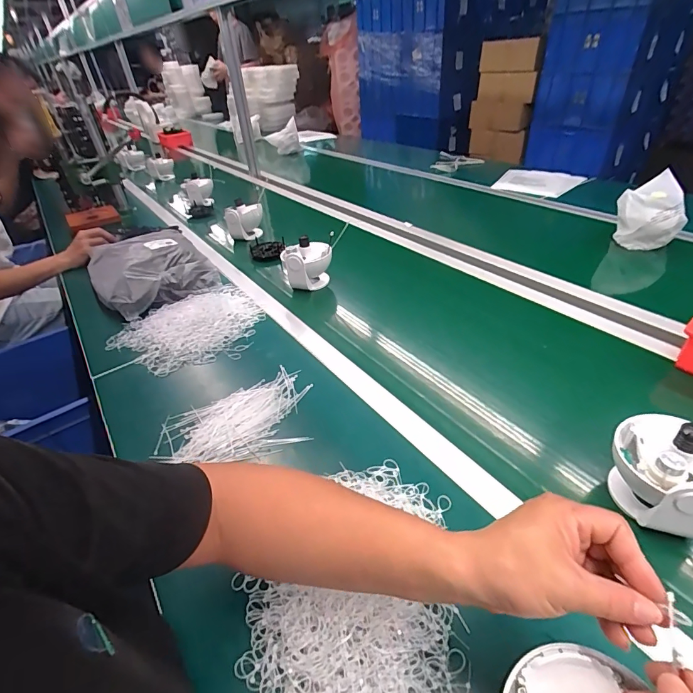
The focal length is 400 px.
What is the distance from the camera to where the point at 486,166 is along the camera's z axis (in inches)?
64.26

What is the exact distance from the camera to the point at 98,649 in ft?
0.76

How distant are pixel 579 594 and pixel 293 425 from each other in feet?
1.35

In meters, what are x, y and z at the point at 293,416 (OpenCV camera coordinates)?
(-0.081, 0.107, 0.609)

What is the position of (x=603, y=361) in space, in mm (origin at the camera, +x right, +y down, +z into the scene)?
(515, 30, 800)

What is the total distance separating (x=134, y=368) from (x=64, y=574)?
56.0 centimetres

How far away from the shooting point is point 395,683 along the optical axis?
1.098 feet

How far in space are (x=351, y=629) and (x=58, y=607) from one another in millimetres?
245

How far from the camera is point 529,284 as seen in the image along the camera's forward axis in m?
0.94

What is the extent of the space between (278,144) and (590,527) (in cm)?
219.3

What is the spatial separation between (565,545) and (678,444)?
247 millimetres

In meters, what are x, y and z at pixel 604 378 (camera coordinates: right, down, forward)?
(0.520, 0.065, 0.806)

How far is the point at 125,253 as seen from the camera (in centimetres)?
93.9

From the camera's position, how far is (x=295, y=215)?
1322mm

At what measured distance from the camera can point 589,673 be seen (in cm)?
29.3

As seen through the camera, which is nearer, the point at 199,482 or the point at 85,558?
the point at 85,558

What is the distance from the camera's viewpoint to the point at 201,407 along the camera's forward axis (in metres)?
0.64

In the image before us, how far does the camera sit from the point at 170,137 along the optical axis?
2273 millimetres

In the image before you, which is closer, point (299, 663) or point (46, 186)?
point (299, 663)

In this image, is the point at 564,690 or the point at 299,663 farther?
the point at 299,663

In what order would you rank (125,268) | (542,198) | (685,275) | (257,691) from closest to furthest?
(257,691)
(125,268)
(685,275)
(542,198)

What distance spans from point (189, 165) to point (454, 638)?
249.3cm

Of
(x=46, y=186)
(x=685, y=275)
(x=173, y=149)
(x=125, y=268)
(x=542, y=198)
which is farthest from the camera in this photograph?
(x=173, y=149)
